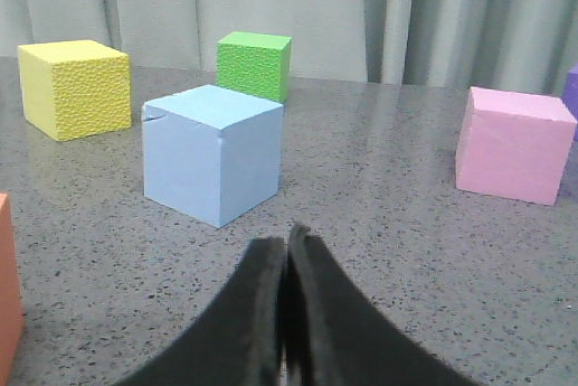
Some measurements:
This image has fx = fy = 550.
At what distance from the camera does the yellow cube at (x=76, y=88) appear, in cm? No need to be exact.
40 cm
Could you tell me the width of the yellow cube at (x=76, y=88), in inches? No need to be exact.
3 in
